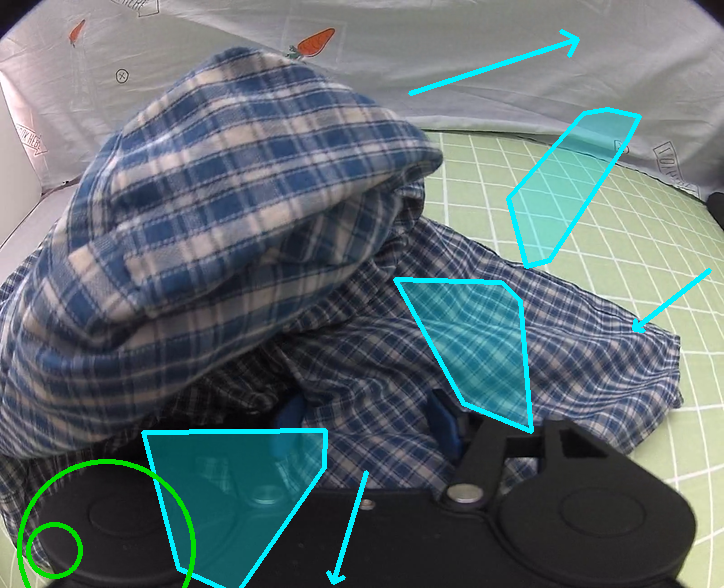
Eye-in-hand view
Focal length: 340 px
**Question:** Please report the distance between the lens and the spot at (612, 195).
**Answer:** 29.5 cm

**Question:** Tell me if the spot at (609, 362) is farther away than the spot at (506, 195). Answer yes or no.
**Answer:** No

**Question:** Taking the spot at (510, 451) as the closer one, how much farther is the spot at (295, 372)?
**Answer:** 4.0 cm

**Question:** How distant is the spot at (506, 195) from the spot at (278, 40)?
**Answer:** 35.2 cm

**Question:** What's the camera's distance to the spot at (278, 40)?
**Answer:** 31.8 cm

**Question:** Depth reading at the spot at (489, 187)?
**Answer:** 29.5 cm

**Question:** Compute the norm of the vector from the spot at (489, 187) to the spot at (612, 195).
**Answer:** 16.5 cm

